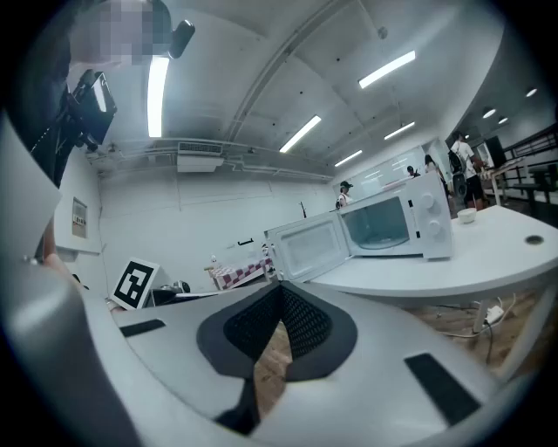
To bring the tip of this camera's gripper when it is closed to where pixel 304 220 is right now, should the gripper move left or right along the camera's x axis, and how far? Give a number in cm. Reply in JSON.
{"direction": "right", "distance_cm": 10.7}

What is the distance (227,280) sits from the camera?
125.6cm

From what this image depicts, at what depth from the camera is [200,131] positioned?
7.697 ft

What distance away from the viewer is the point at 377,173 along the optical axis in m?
4.442

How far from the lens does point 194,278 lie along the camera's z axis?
2.412m

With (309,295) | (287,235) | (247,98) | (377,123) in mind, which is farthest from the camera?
(377,123)

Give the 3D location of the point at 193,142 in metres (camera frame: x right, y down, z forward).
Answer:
(-1.828, -1.605, 2.227)

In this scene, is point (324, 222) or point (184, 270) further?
point (184, 270)

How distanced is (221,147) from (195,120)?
33.06 inches

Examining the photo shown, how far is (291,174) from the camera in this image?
4630mm

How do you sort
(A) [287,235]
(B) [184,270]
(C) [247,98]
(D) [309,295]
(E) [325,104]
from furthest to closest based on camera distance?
1. (E) [325,104]
2. (B) [184,270]
3. (C) [247,98]
4. (A) [287,235]
5. (D) [309,295]

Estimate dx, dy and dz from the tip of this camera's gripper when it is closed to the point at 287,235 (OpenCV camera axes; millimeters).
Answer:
(32, 9, 421)

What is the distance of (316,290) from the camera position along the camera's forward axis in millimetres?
88

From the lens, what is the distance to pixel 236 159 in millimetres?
3161

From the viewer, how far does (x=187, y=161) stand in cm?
240.5

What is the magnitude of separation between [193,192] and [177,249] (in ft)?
4.575

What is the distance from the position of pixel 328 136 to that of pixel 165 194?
16.808 feet

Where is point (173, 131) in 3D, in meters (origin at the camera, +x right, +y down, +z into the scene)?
(-2.272, -1.864, 2.008)

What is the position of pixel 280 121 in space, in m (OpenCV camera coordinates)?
(-0.017, -2.554, 2.987)

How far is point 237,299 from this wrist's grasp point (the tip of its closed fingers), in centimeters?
3.7

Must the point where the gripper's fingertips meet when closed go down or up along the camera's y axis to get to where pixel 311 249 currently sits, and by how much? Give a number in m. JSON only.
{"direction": "down", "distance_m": 0.073}

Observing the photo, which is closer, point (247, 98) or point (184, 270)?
point (247, 98)

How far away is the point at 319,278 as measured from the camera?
20.43 inches

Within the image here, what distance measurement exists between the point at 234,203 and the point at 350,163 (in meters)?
5.169

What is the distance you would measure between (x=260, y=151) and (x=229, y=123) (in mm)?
1277

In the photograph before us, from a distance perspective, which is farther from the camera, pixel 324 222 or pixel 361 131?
pixel 361 131

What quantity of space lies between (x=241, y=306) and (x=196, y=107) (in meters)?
3.159
